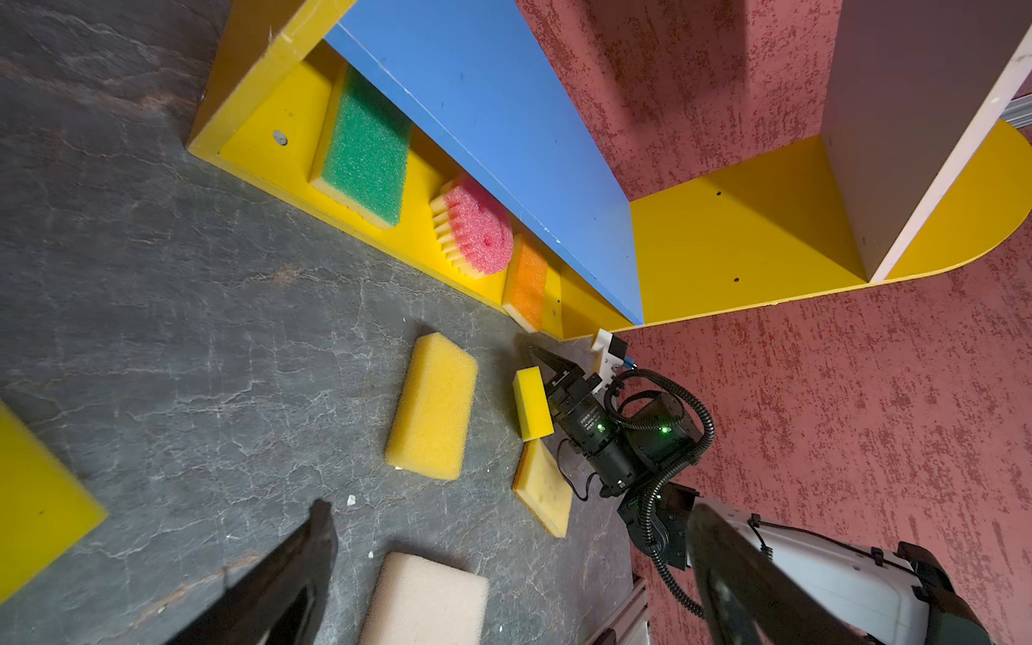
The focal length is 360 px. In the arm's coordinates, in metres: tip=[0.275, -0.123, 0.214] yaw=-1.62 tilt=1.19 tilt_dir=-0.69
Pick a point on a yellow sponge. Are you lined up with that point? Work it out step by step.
Yellow sponge: pixel (431, 417)
Spot straight below the gripper: (196, 501)
Gap right in the picture ≈ 0.146 m
Gap up in the picture ≈ 0.055 m
Picture right, in the arm's axes = (cos(yaw), sin(yaw)) = (cos(-1.62), sin(-1.62)) = (-0.049, -0.999)
Picture up, in the arm's axes = (-sin(yaw), cos(yaw)) = (0.999, -0.049)
Move = gap right * picture right + gap up * picture up = 0.146 * (-0.049, -0.999) + 0.055 * (0.999, -0.049) = (0.048, -0.149) m
Goal = tip + move = (0.275, -0.123) + (0.048, -0.149) = (0.323, -0.272) m
Length of the move = sqrt(0.048^2 + (-0.149)^2) = 0.157 m
Lined up (within 0.02 m)? 0.157 >= 0.02, so no
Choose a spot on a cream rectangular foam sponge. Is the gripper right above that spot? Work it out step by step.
Cream rectangular foam sponge: pixel (428, 606)
Spot straight below the gripper: (196, 501)
Gap right in the picture ≈ 0.158 m
Gap up in the picture ≈ -0.076 m
Picture right, in the arm's axes = (cos(yaw), sin(yaw)) = (cos(-1.62), sin(-1.62)) = (-0.049, -0.999)
Picture up, in the arm's axes = (-sin(yaw), cos(yaw)) = (0.999, -0.049)
Move = gap right * picture right + gap up * picture up = 0.158 * (-0.049, -0.999) + (-0.076) * (0.999, -0.049) = (-0.084, -0.154) m
Goal = tip + move = (0.275, -0.123) + (-0.084, -0.154) = (0.191, -0.277) m
Length of the move = sqrt((-0.084)^2 + (-0.154)^2) = 0.175 m
Lined up (within 0.02 m)? 0.175 >= 0.02, so no
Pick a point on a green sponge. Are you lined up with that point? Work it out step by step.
Green sponge: pixel (360, 166)
Spot straight below the gripper: (196, 501)
Gap right in the picture ≈ 0.038 m
Gap up in the picture ≈ 0.228 m
Picture right, in the arm's axes = (cos(yaw), sin(yaw)) = (cos(-1.62), sin(-1.62)) = (-0.049, -0.999)
Picture up, in the arm's axes = (-sin(yaw), cos(yaw)) = (0.999, -0.049)
Move = gap right * picture right + gap up * picture up = 0.038 * (-0.049, -0.999) + 0.228 * (0.999, -0.049) = (0.226, -0.049) m
Goal = tip + move = (0.275, -0.123) + (0.226, -0.049) = (0.501, -0.172) m
Length of the move = sqrt(0.226^2 + (-0.049)^2) = 0.231 m
Lined up (within 0.02 m)? 0.231 >= 0.02, so no
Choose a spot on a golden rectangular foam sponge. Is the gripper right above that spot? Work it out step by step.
Golden rectangular foam sponge: pixel (532, 404)
Spot straight below the gripper: (196, 501)
Gap right in the picture ≈ 0.290 m
Gap up in the picture ≈ 0.084 m
Picture right, in the arm's axes = (cos(yaw), sin(yaw)) = (cos(-1.62), sin(-1.62)) = (-0.049, -0.999)
Picture up, in the arm's axes = (-sin(yaw), cos(yaw)) = (0.999, -0.049)
Move = gap right * picture right + gap up * picture up = 0.290 * (-0.049, -0.999) + 0.084 * (0.999, -0.049) = (0.070, -0.294) m
Goal = tip + move = (0.275, -0.123) + (0.070, -0.294) = (0.345, -0.417) m
Length of the move = sqrt(0.070^2 + (-0.294)^2) = 0.302 m
Lined up (within 0.02 m)? 0.302 >= 0.02, so no
